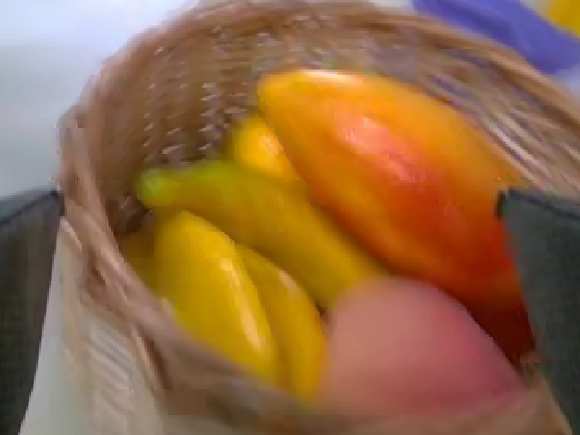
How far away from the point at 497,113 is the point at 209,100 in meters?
0.112

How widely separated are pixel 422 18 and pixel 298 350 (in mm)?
146

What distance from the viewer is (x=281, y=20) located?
0.815ft

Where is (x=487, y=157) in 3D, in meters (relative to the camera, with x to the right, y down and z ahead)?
(0.063, -0.019, 0.212)

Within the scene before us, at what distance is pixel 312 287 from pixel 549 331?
12.6cm

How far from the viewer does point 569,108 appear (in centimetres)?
23.6

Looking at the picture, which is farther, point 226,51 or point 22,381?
point 226,51

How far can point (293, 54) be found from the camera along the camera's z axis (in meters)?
0.261

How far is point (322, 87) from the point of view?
8.68 inches

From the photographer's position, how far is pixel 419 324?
7.33 inches

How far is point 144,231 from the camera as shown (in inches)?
8.67

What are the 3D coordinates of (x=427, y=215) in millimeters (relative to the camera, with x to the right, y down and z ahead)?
(41, -1, 201)

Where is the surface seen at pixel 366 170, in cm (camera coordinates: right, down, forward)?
(2.4, -1.5, 20.6)

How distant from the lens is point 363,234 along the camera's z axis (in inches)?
8.37

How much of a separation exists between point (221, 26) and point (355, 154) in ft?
0.250

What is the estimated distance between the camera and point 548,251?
0.305 feet

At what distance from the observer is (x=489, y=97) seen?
25.6cm

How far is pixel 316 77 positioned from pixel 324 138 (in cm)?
2.5

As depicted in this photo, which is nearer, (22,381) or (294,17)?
(22,381)

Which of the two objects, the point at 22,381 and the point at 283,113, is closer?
the point at 22,381

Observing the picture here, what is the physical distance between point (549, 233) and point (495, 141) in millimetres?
178
